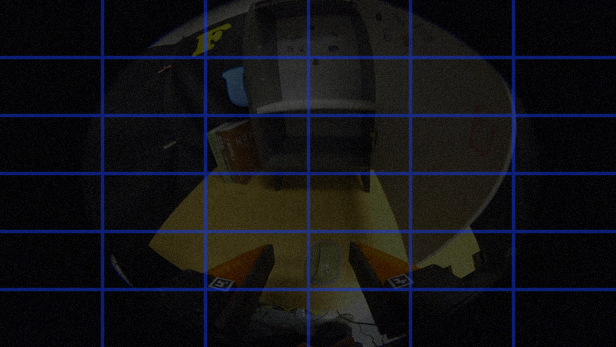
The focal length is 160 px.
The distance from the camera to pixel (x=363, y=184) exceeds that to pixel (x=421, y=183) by 12.0 in.
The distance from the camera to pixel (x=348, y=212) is 16.1 in.
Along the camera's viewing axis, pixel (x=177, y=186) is 27.4 in out.
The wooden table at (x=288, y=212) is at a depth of 17.0 in.
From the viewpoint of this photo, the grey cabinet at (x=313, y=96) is 23.2 in away.
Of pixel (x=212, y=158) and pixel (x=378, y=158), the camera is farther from pixel (x=212, y=158).
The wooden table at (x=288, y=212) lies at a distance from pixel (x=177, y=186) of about 31.3 in.
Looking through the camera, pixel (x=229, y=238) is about 14.1 in away.
